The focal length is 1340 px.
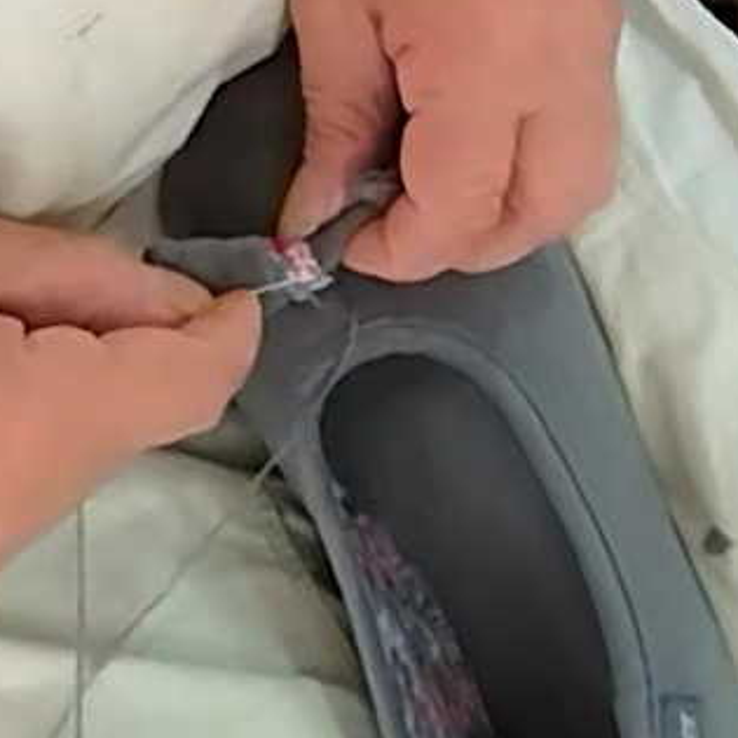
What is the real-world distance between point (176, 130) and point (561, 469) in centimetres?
12.5

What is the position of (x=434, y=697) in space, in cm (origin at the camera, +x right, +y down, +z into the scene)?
(1.8, 8.9, 37.9)

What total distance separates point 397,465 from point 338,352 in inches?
2.22

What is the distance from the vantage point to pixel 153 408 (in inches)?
11.04

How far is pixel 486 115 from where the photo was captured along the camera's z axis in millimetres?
283

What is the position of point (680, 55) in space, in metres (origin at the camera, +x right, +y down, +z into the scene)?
(0.089, -0.090, 0.371)

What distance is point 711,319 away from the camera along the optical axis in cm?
35.2

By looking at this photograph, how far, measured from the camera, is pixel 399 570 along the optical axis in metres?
0.386

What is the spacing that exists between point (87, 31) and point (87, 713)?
0.173 metres

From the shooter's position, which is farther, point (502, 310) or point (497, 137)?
point (502, 310)

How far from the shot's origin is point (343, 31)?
30.0 centimetres

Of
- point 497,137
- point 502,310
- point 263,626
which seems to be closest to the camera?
point 497,137

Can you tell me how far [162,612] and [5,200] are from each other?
0.122m

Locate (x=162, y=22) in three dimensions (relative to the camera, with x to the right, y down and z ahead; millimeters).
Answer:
(-43, -72, 273)

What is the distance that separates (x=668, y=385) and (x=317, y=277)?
0.100 m

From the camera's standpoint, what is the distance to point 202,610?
365 mm

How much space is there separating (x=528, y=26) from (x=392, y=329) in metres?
0.086

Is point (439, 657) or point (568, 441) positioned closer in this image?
point (568, 441)

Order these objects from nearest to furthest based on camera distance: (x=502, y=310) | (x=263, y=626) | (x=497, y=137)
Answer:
(x=497, y=137) < (x=502, y=310) < (x=263, y=626)

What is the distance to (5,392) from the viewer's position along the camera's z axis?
0.857ft

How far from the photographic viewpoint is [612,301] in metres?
0.356

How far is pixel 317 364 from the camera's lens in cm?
33.4
